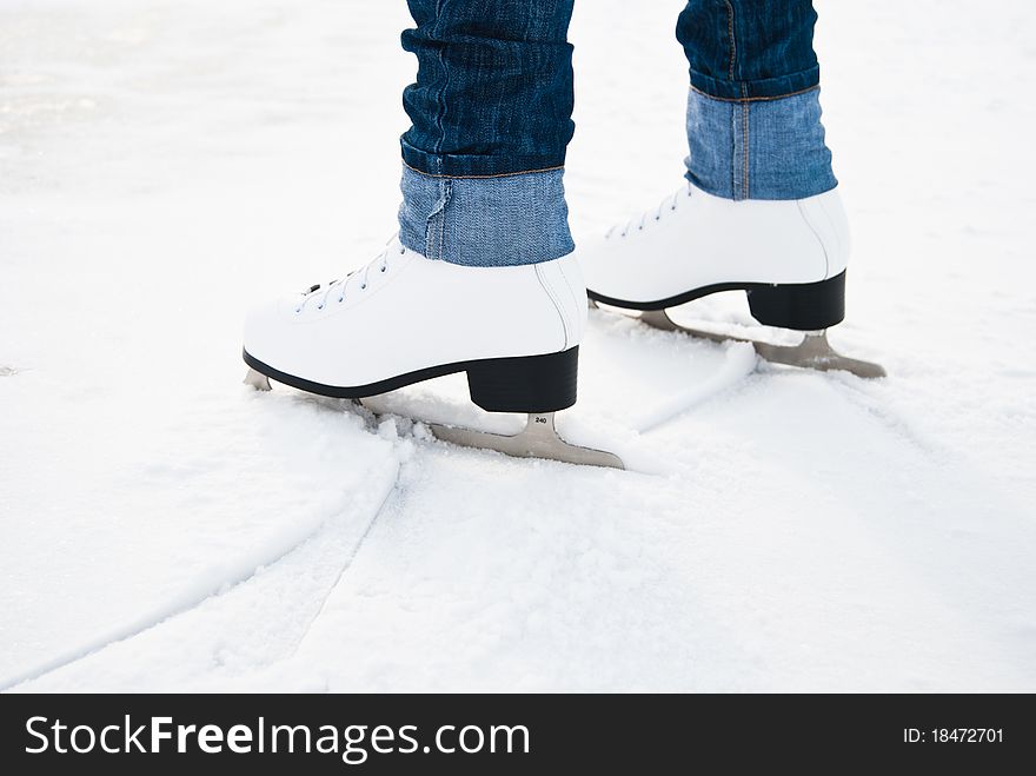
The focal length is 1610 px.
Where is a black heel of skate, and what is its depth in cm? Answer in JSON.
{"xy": [525, 383], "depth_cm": 121.5}
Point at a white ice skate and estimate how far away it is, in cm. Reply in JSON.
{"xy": [438, 342], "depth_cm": 122.0}
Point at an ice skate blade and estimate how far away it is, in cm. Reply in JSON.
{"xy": [519, 442], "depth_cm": 124.7}
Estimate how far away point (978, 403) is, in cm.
133.0
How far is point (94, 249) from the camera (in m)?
1.59
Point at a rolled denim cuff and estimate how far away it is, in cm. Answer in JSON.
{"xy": [486, 218], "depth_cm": 117.2}
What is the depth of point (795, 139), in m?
1.33
